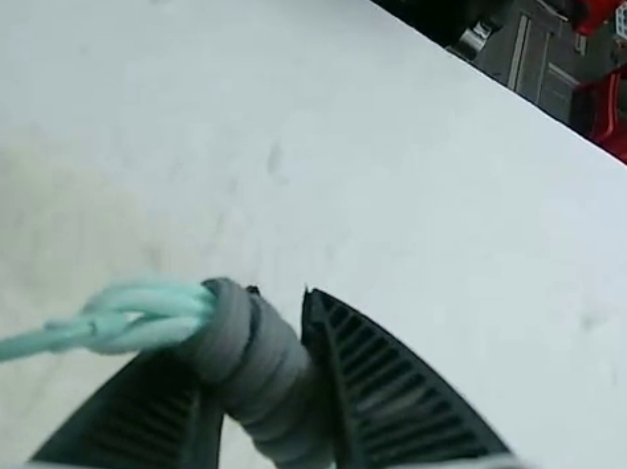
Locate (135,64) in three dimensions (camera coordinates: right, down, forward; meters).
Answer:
(-0.111, -0.107, 0.373)

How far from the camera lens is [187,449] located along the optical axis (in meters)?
0.089

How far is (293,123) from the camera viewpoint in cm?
40.2

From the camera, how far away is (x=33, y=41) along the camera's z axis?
1.155 ft

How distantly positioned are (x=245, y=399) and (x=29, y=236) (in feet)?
0.797

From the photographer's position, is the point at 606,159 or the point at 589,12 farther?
the point at 589,12

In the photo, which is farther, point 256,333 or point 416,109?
point 416,109

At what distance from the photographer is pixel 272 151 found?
387 mm

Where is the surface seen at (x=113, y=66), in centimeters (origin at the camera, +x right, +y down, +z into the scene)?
(-12.3, -10.3, 36.6)

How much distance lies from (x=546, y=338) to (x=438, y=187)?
5.05 inches

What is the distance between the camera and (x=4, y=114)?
32.9 cm

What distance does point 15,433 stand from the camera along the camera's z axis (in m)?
0.277

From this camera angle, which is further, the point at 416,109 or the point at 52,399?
the point at 416,109

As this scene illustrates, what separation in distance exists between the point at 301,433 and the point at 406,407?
26mm

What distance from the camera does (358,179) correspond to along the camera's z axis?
40.5 centimetres

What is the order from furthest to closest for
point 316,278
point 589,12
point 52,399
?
point 589,12, point 316,278, point 52,399

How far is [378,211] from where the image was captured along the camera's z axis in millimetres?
402

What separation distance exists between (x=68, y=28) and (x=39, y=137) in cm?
7.9

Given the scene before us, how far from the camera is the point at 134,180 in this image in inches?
13.50

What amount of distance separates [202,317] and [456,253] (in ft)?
1.066

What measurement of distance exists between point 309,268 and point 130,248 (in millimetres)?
105

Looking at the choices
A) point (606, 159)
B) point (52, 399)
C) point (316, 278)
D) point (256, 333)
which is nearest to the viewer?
point (256, 333)

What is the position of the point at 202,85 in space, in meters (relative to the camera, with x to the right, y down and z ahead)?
(-0.072, -0.097, 0.385)
